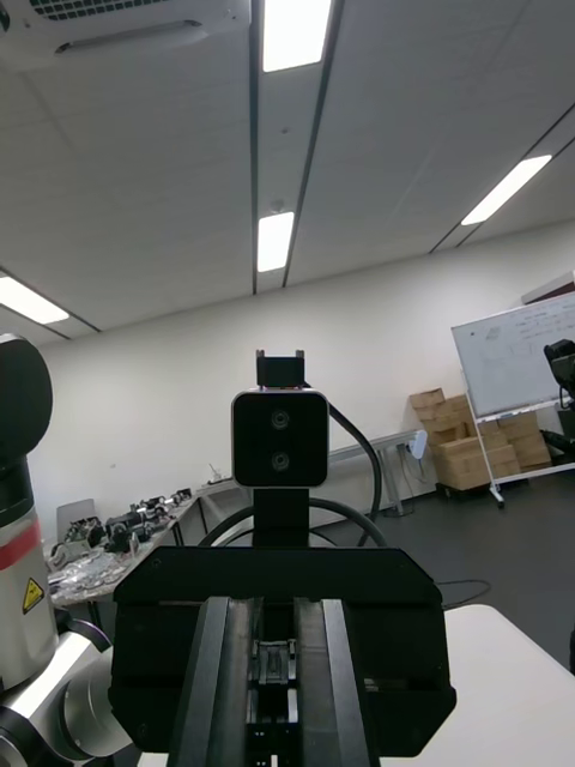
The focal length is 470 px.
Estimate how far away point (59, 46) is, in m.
1.60
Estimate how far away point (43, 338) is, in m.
4.88
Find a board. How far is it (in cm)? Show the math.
Pixel: (508, 361)
Endpoints: (512, 311), (538, 403)
Span in the image = sqrt((538 - 512)^2 + (403 - 311)^2) = 96 px
Physical span: about 86.9 cm
Depth = focal length * physical span / span in the image = 470 * 86.9 / 96 = 425.4 cm
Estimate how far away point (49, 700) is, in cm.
34.6
